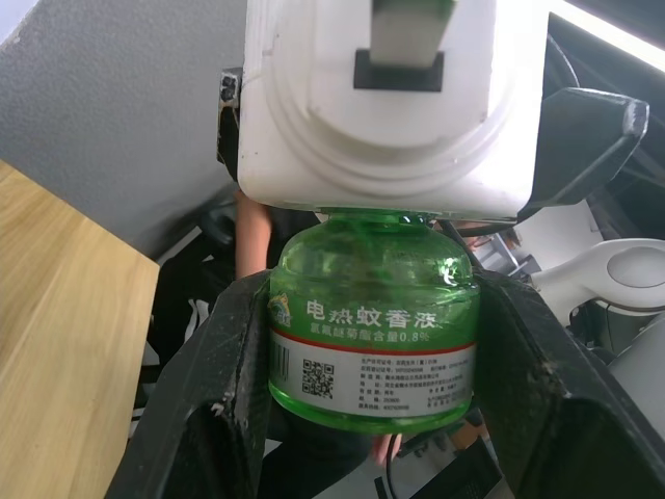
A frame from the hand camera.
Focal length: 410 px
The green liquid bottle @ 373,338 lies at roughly 7.0 cm from the camera.
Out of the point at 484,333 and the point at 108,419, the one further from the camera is the point at 108,419.
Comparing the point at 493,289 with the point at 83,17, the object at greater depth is the point at 83,17.
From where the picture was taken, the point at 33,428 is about 27.6 cm away.
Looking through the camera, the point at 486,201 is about 7.1 cm away.
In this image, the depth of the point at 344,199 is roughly 7.1 cm.
